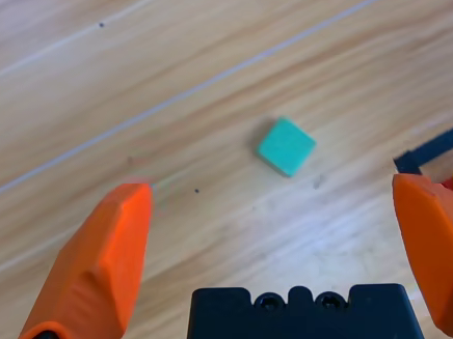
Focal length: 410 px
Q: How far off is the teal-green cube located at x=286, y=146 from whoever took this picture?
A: It's 36.5 cm away.
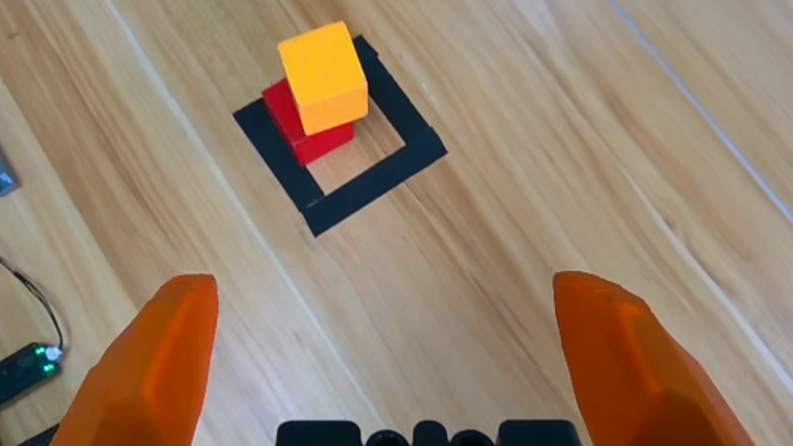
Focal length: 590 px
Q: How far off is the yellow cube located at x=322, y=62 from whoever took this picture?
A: It's 30.7 cm away.
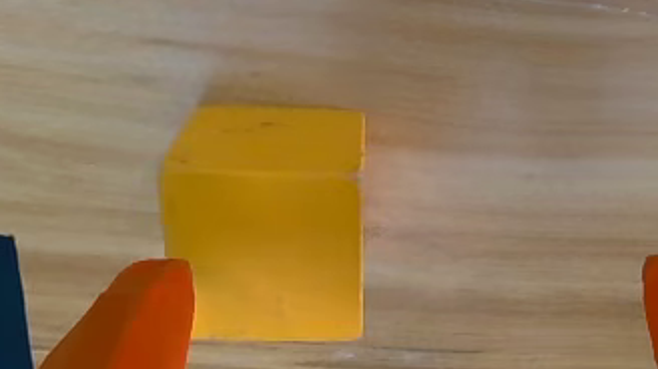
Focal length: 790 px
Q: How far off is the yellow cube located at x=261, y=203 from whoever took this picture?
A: It's 15.2 cm away.
